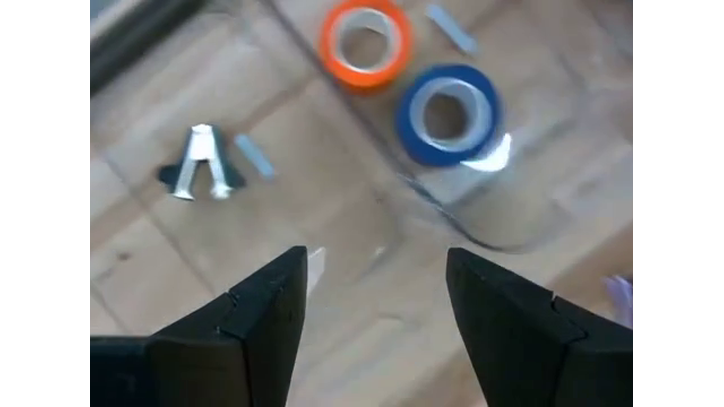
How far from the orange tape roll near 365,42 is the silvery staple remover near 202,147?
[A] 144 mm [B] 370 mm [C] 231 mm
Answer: [A] 144 mm
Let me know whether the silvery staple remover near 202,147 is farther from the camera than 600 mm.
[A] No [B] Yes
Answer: [A] No
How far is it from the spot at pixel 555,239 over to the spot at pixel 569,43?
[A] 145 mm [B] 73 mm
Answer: [A] 145 mm
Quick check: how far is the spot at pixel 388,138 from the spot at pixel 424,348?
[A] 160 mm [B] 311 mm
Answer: [A] 160 mm
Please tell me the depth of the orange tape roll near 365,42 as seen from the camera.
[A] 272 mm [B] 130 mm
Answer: [A] 272 mm
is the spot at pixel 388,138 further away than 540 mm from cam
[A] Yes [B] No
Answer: [B] No
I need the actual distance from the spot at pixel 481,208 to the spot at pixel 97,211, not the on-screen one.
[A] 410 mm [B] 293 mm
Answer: [B] 293 mm
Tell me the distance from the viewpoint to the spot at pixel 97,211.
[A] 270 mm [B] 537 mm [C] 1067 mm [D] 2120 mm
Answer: [A] 270 mm
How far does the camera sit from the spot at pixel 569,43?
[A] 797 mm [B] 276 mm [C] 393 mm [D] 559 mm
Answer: [B] 276 mm
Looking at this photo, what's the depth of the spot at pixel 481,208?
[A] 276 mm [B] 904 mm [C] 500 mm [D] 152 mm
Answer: [A] 276 mm
